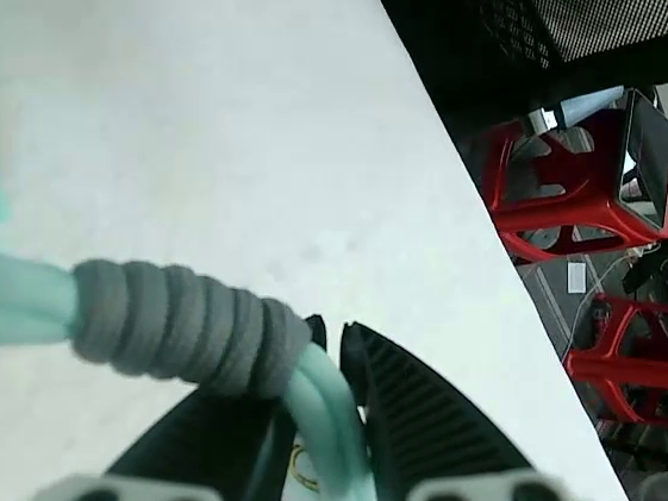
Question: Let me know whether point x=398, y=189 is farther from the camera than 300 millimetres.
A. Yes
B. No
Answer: A. Yes

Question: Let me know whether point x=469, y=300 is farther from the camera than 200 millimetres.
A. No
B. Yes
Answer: B. Yes

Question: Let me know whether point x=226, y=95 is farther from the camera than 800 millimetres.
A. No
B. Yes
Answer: A. No

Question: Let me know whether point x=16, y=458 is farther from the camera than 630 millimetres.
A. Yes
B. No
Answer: B. No

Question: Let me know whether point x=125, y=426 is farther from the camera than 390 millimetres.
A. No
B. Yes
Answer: A. No

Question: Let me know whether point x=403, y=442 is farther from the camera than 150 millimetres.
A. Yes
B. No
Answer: B. No

